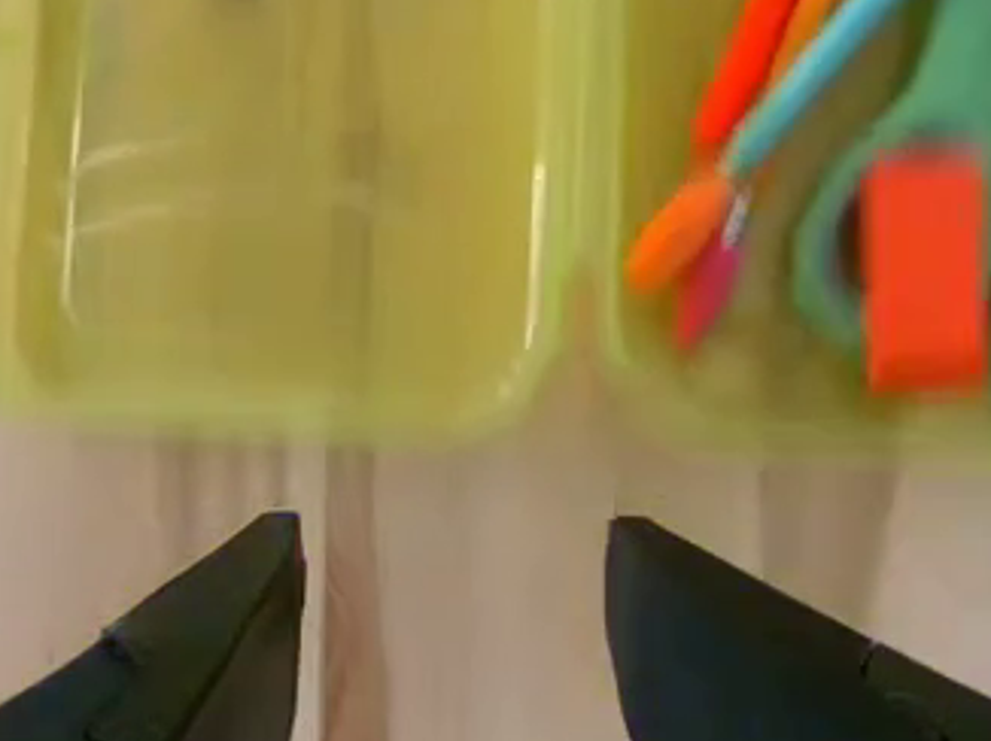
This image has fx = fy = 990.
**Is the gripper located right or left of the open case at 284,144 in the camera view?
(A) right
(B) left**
(A) right

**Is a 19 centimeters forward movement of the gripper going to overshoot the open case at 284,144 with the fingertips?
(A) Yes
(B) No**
(A) Yes

